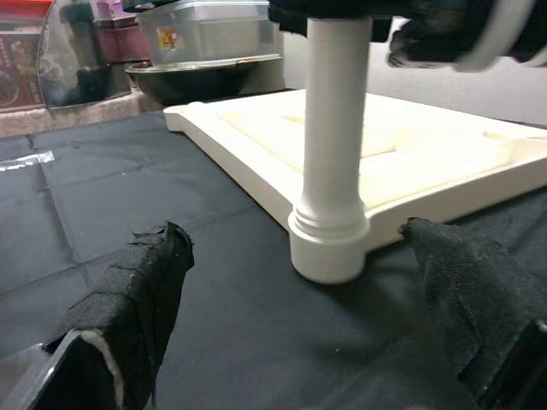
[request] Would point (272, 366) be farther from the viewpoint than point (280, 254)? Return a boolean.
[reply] False
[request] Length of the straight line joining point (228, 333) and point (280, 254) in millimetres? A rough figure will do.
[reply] Approx. 83 mm
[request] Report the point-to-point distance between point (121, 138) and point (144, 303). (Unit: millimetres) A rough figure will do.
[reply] Approx. 593 mm
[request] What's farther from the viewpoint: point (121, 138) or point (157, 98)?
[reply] Point (157, 98)
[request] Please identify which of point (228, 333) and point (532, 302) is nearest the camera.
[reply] Point (532, 302)
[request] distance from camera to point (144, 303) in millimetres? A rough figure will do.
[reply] Approx. 71 mm
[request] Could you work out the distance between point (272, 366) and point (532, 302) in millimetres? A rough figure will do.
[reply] Approx. 149 mm
